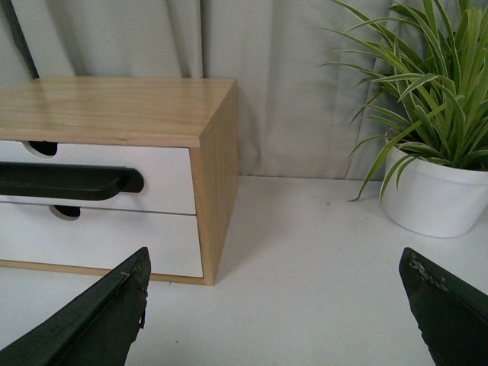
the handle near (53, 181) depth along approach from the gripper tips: 186 mm
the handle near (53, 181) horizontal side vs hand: left
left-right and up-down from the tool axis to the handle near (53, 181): left: 199 mm and down: 76 mm
